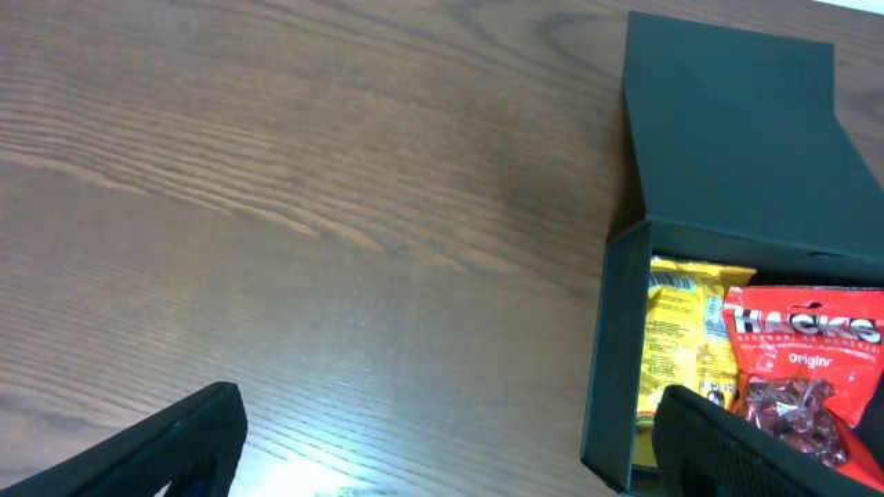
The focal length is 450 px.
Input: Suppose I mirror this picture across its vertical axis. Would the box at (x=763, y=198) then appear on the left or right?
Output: left
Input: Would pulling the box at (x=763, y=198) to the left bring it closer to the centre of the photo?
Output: yes
